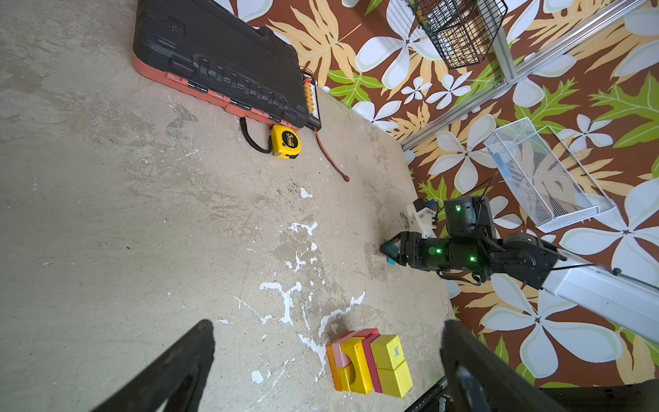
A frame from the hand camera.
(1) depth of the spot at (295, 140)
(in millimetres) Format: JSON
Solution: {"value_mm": 441}
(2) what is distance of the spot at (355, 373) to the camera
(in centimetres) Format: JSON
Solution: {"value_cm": 31.8}
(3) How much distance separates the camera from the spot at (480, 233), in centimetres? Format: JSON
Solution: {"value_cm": 38.3}
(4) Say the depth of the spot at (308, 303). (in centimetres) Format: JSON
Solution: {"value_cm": 36.2}
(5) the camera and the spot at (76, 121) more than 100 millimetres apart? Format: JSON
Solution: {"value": true}
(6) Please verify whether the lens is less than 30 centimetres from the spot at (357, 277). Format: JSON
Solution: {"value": false}
